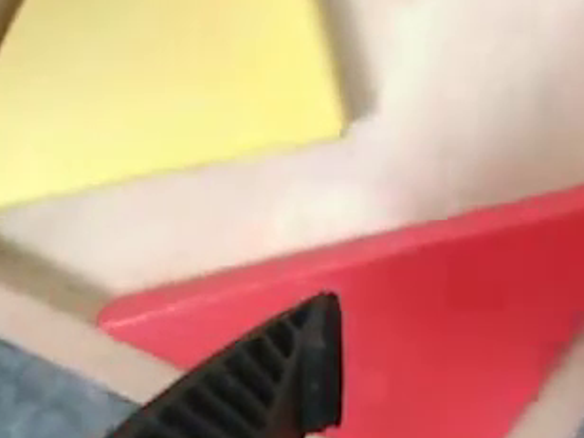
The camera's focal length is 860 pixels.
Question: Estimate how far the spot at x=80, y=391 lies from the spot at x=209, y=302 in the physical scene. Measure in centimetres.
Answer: The distance is about 3.4 cm.

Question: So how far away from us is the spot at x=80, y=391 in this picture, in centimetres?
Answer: Approximately 16.3 cm.

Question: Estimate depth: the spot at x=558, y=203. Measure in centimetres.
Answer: Its depth is about 13.5 cm.

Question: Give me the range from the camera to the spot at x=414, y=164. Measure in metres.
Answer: Somewhere near 0.138 m.

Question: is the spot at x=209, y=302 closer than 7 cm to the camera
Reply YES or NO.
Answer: NO

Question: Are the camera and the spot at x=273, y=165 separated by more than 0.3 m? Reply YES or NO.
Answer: NO

